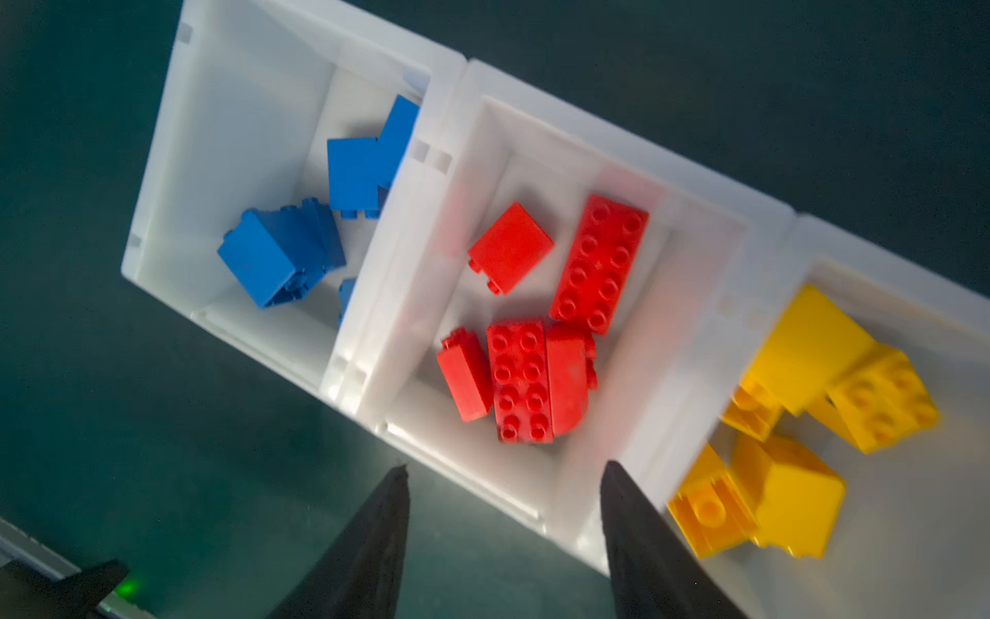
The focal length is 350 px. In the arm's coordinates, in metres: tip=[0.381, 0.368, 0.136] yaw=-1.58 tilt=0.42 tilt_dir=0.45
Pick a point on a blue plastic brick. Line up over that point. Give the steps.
Blue plastic brick: pixel (280, 250)
Where the gripper would land: (526, 370)
Offset right in the image ≈ -0.126 m
Offset up in the image ≈ 0.061 m
Image right, in the arm's axes = (cos(yaw), sin(yaw)) = (cos(-1.58), sin(-1.58)) = (-0.009, -1.000)
Image up, in the arm's axes = (-sin(yaw), cos(yaw)) = (1.000, -0.009)
Move = offset right * image right + offset up * image up = -0.126 * (-0.009, -1.000) + 0.061 * (1.000, -0.009) = (0.062, 0.125) m
Target = tip + move = (0.381, 0.368) + (0.062, 0.125) = (0.443, 0.493) m
Length of the move = sqrt(0.062^2 + 0.125^2) = 0.140 m
Lined up before the move (within 0.02 m)? 0.140 >= 0.02, so no
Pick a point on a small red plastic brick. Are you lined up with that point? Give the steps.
Small red plastic brick: pixel (513, 246)
Where the gripper would land: (526, 370)
Offset right in the image ≈ -0.008 m
Offset up in the image ≈ 0.063 m
Image right, in the arm's axes = (cos(yaw), sin(yaw)) = (cos(-1.58), sin(-1.58)) = (-0.009, -1.000)
Image up, in the arm's axes = (-sin(yaw), cos(yaw)) = (1.000, -0.009)
Move = offset right * image right + offset up * image up = -0.008 * (-0.009, -1.000) + 0.063 * (1.000, -0.009) = (0.063, 0.007) m
Target = tip + move = (0.381, 0.368) + (0.063, 0.007) = (0.444, 0.375) m
Length of the move = sqrt(0.063^2 + 0.007^2) = 0.063 m
Lined up (within 0.02 m)? 0.063 >= 0.02, so no
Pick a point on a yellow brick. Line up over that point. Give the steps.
Yellow brick: pixel (792, 491)
Where the gripper would land: (526, 370)
Offset right in the image ≈ 0.127 m
Offset up in the image ≈ -0.048 m
Image right, in the arm's axes = (cos(yaw), sin(yaw)) = (cos(-1.58), sin(-1.58)) = (-0.009, -1.000)
Image up, in the arm's axes = (-sin(yaw), cos(yaw)) = (1.000, -0.009)
Move = offset right * image right + offset up * image up = 0.127 * (-0.009, -1.000) + (-0.048) * (1.000, -0.009) = (-0.049, -0.127) m
Target = tip + move = (0.381, 0.368) + (-0.049, -0.127) = (0.332, 0.241) m
Length of the move = sqrt((-0.049)^2 + (-0.127)^2) = 0.136 m
Lined up before the move (within 0.02 m)? 0.136 >= 0.02, so no
